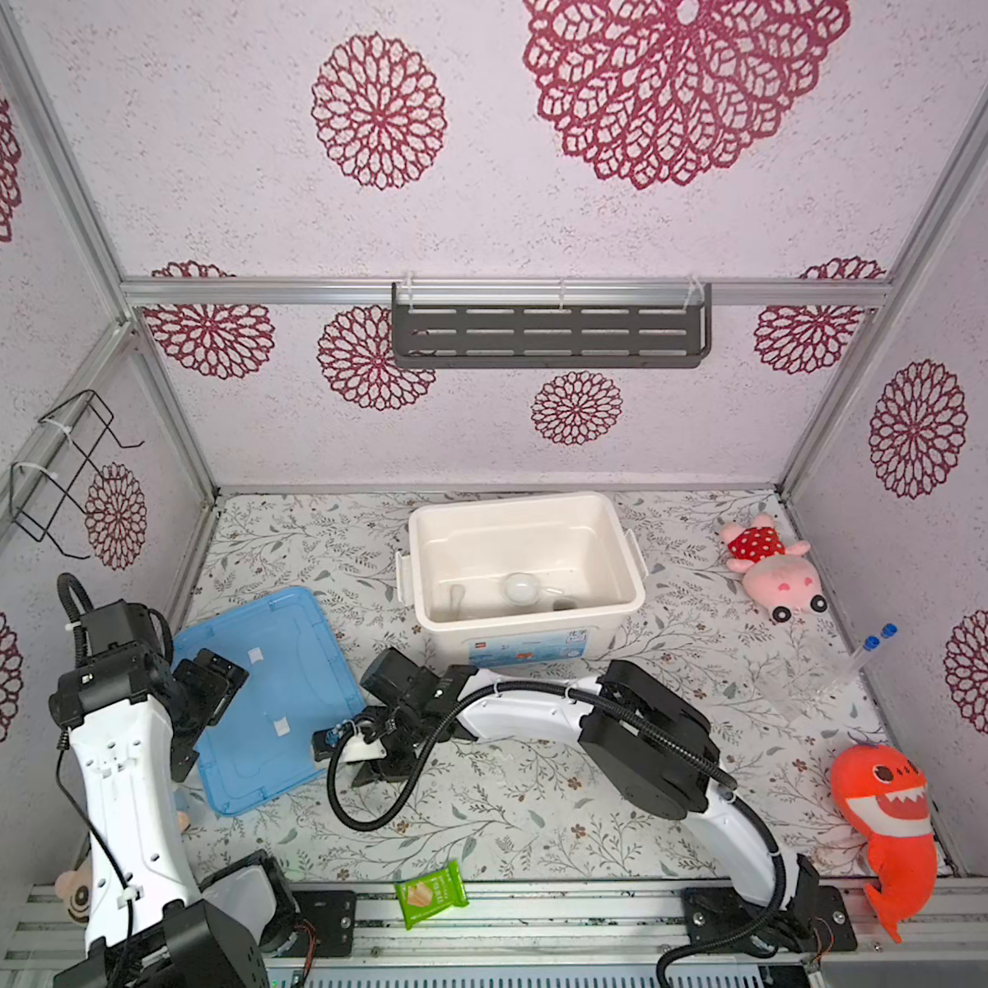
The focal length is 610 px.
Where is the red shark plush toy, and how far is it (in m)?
(879, 789), 0.774 m
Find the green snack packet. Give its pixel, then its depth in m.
(440, 890), 0.768 m
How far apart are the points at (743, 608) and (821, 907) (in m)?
0.45
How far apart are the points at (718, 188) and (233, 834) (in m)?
1.11
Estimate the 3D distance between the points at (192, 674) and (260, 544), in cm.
49.5
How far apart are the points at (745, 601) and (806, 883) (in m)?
0.50
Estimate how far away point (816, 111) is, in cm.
78.5
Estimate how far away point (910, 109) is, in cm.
78.6
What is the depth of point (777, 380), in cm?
110.4
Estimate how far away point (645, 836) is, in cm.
82.4
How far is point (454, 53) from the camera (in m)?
0.74
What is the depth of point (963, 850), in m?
0.85
